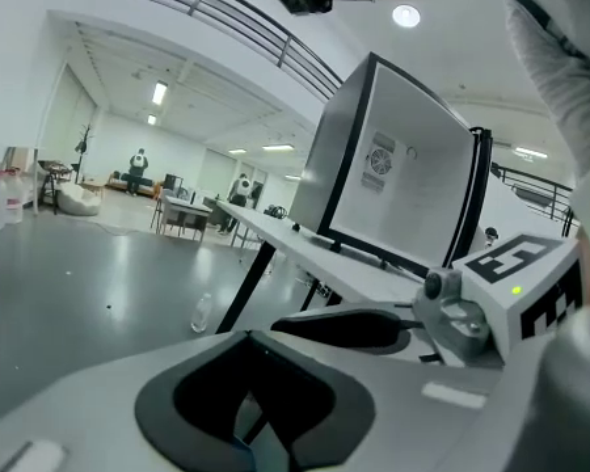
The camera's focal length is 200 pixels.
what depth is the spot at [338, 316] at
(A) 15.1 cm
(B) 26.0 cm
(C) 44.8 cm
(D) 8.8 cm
A
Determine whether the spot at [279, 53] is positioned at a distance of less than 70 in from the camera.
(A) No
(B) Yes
A
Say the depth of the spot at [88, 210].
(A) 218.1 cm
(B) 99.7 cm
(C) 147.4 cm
A
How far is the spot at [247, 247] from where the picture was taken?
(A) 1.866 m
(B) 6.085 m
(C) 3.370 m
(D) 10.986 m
C
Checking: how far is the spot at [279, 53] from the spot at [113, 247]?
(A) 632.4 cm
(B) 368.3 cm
B
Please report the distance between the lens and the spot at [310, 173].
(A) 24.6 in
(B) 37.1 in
A
